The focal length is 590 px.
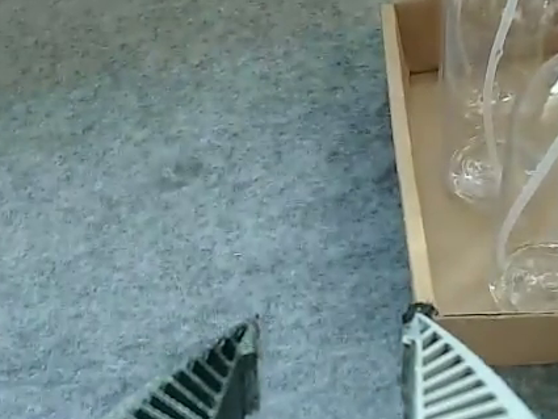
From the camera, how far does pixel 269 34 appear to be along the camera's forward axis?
1.100 feet

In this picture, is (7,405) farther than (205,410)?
Yes

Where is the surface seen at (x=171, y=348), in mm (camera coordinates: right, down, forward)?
(-42, 54, 229)

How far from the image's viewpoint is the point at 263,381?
212 millimetres

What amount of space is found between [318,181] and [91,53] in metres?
0.182

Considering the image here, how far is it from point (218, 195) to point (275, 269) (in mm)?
52

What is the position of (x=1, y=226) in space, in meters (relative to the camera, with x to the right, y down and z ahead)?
(-0.136, 0.009, 0.292)

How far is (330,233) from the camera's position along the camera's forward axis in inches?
9.67

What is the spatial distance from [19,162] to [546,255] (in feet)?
0.854

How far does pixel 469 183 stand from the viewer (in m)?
0.243

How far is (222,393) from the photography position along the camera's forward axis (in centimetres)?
10.9

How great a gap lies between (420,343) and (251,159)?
0.578 feet

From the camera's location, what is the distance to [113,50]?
0.360 metres

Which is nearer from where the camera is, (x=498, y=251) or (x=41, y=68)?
(x=498, y=251)

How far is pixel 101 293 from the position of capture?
0.253 meters

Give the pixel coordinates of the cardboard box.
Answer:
(414, 171)

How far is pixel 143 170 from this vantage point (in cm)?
29.3

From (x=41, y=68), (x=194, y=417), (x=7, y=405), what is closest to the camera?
(x=194, y=417)
